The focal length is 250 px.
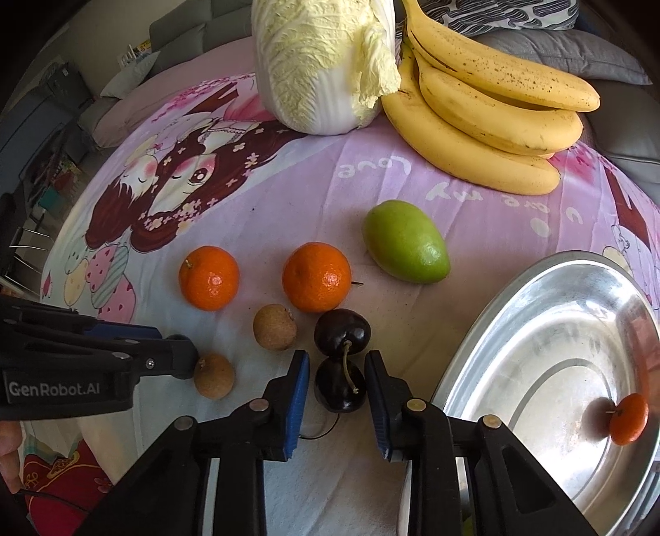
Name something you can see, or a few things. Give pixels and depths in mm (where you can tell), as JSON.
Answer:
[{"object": "metal tray", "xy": [473, 371], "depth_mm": 99}, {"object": "dark cherry", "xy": [340, 391], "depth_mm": 108}, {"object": "printed cloth", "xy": [288, 197], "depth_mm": 175}, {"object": "cabbage", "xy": [321, 62]}, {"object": "green fruit", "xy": [406, 240], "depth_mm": 121}, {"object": "small tangerine", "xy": [629, 418]}]

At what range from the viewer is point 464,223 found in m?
0.149

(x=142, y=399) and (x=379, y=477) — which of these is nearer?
(x=379, y=477)

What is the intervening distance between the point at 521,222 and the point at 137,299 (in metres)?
0.310

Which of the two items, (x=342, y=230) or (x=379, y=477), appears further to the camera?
(x=342, y=230)

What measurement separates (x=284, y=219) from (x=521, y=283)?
5.95 inches

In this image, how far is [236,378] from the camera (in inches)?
5.33

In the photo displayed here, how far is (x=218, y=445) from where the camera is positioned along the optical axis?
61 mm

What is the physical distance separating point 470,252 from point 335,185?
0.103m

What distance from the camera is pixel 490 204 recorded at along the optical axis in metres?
0.152

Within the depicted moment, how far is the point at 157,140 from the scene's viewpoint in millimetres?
253

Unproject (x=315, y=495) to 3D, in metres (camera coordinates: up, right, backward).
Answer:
(-0.110, -0.010, -0.103)

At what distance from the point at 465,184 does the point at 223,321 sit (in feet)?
0.655

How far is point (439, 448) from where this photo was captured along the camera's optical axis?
5.5 centimetres

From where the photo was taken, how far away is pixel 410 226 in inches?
4.78

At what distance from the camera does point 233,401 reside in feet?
0.427

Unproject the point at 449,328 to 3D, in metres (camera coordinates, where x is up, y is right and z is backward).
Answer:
(-0.021, 0.063, -0.128)

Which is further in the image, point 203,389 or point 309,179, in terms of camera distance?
point 309,179
